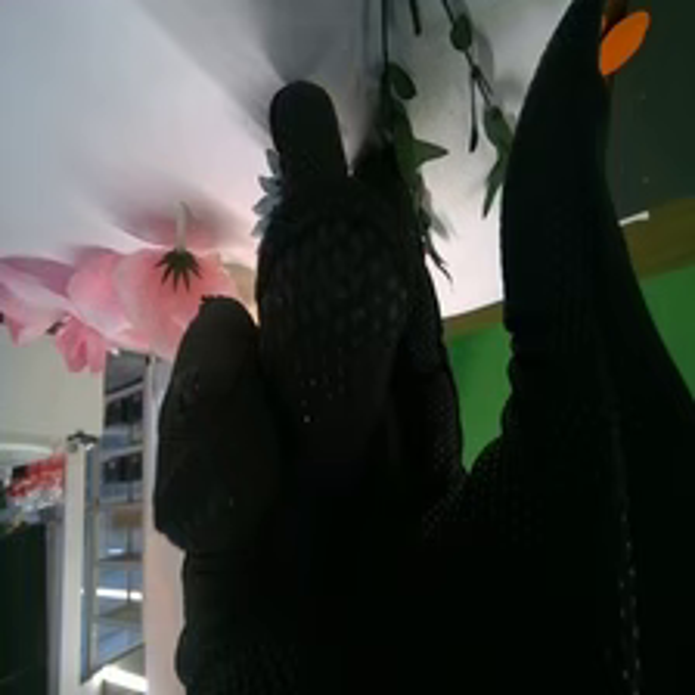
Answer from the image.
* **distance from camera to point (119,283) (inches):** 6.0
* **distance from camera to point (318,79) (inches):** 4.3
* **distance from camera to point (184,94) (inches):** 4.3
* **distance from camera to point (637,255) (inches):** 10.1
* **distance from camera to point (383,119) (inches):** 4.9
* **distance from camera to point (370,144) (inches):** 5.2
